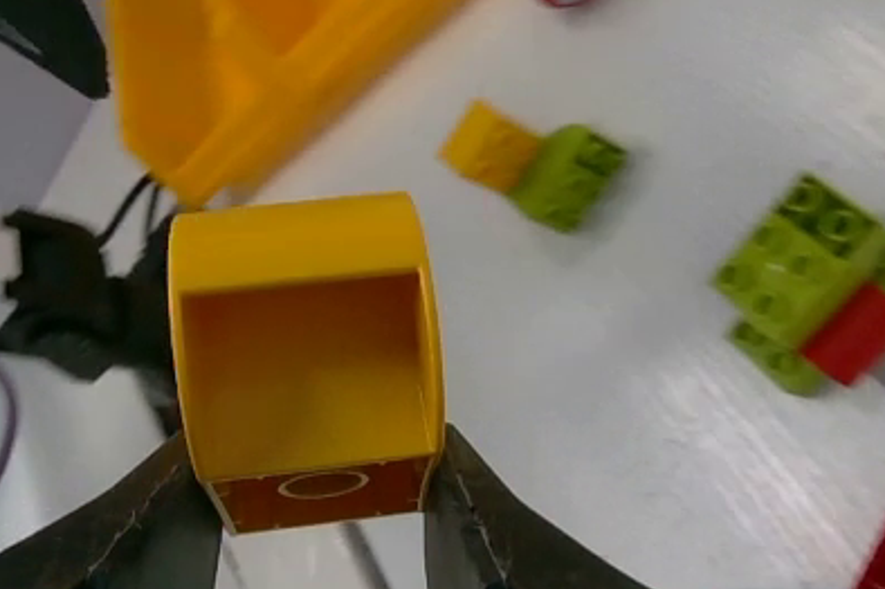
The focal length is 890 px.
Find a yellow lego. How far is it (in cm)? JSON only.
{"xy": [490, 149], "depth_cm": 37.9}
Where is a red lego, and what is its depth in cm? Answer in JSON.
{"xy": [870, 324], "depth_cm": 28.3}
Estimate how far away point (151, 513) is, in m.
0.10
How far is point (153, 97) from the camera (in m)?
0.62
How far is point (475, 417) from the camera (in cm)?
43.3
